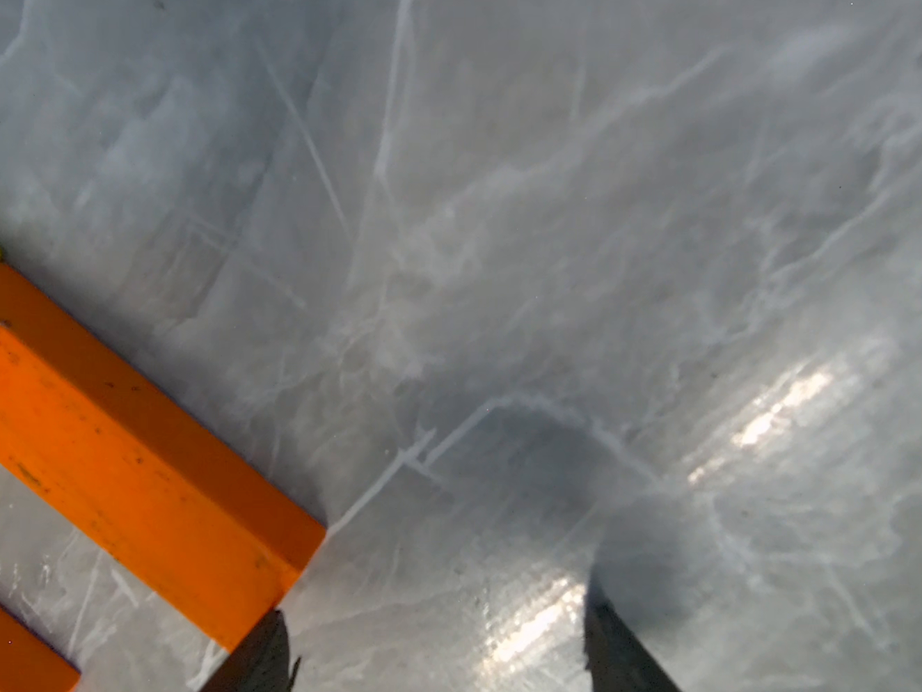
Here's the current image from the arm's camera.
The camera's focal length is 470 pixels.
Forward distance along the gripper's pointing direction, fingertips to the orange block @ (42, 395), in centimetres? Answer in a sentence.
The remaining forward travel before the fingers are even with the orange block @ (42, 395) is 1.7 centimetres.
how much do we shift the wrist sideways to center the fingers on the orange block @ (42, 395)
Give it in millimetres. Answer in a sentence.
The arm's lateral step to align the jaws with the orange block @ (42, 395) is 79 millimetres to the left.
